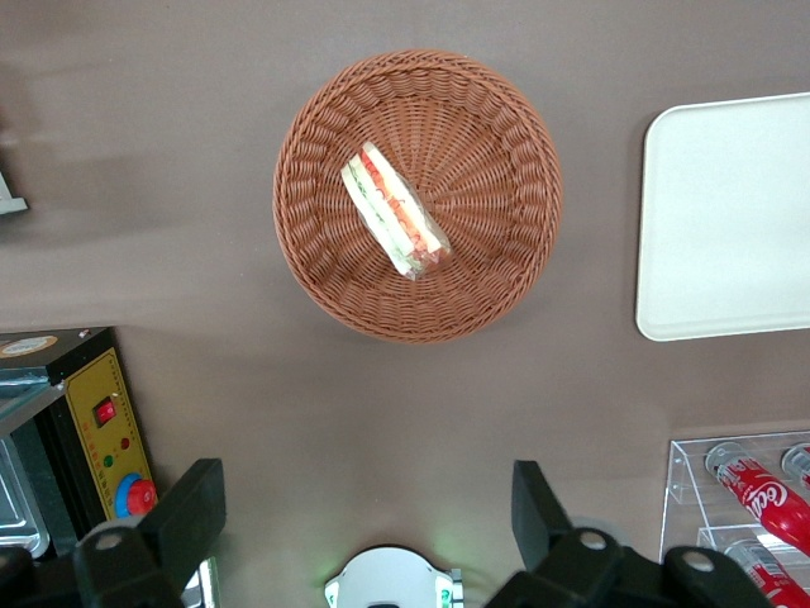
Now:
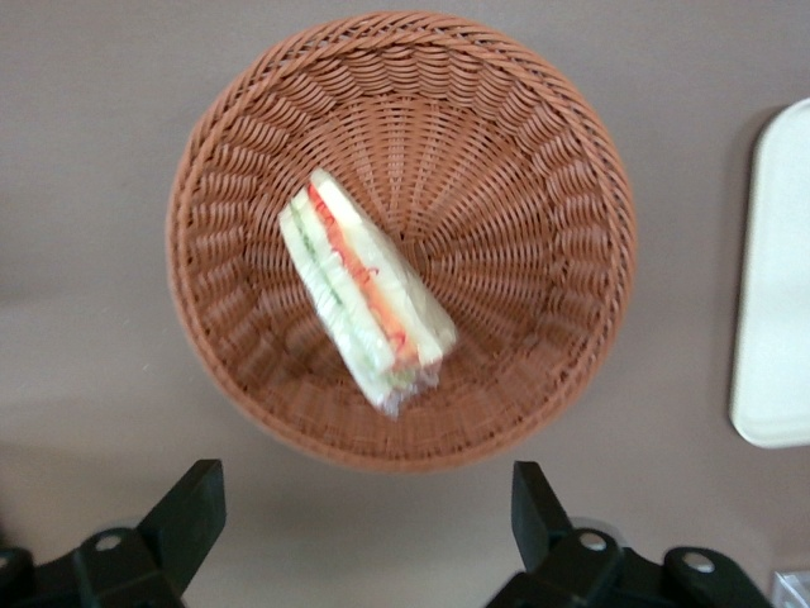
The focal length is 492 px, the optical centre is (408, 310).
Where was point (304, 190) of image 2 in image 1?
[357, 155]
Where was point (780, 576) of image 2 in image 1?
[674, 442]
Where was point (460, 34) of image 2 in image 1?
[456, 63]
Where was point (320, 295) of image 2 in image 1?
[369, 216]
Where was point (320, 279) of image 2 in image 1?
[369, 207]
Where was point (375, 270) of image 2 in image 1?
[403, 201]
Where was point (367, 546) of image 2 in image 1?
[385, 410]
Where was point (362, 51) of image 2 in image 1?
[399, 71]
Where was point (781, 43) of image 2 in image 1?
[658, 72]
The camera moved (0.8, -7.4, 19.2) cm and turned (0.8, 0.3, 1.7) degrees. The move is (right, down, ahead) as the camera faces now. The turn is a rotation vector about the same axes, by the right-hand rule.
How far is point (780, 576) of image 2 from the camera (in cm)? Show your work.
In image 1: (674, 442)
Lens distortion: small
With the camera's turn undone = (674, 442) rotated by (-0.8, -0.3, -1.7) degrees = (676, 441)
Parallax in y = 441 - 576 = -135 px
Pixels from centre = 441 - 310 = 131 px
Depth = (focal length × move down - pixels from centre × move ahead) / parallax = (492 × (-7.4) - 131 × 19.2) / (-135) = (-3640.8 - 2515.2) / (-135) = -6156 / (-135) = 45.6 cm
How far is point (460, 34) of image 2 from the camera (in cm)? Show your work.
In image 1: (456, 63)
Lens distortion: small
With the camera's turn undone = (456, 63) rotated by (-0.8, -0.3, -1.7) degrees = (446, 70)
Parallax in y = 70 - 34 = 36 px
Pixels from centre = 70 - 310 = -240 px
Depth = (focal length × move down - pixels from centre × move ahead) / parallax = (492 × (-7.4) - (-240) × 19.2) / 36 = (-3640.8 - (-4608)) / 36 = 967.2 / 36 = 26.9 cm
